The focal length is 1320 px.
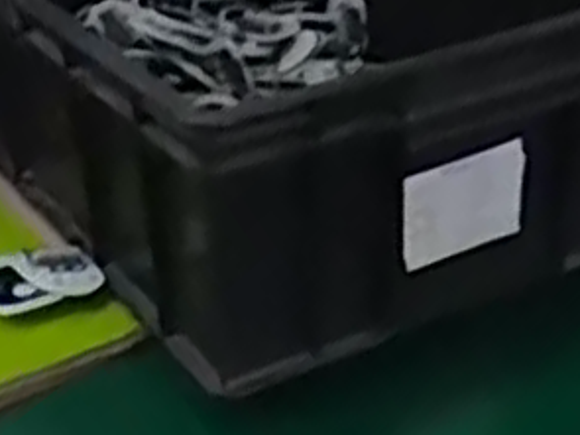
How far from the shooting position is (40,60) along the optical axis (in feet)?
2.657

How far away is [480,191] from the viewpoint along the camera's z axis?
2.465ft

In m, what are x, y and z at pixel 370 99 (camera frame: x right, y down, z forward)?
(0.040, -0.059, 0.665)

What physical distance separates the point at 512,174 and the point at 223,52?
0.298m

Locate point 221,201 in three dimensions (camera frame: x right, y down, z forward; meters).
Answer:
(-0.034, -0.008, 0.653)

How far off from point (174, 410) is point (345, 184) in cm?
17.8

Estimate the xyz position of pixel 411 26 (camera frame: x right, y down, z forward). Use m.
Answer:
(0.100, -0.157, 1.098)

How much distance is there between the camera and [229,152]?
630mm

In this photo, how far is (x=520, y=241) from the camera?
78.6cm

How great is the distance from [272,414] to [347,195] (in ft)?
0.464

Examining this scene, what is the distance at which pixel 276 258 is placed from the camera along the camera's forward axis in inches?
26.46

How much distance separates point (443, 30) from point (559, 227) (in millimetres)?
321

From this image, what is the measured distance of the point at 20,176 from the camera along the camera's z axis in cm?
94.7

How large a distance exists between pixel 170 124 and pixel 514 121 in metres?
0.197

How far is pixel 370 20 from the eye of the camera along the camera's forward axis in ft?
3.698

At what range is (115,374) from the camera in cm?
78.0

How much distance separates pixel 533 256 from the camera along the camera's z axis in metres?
0.798
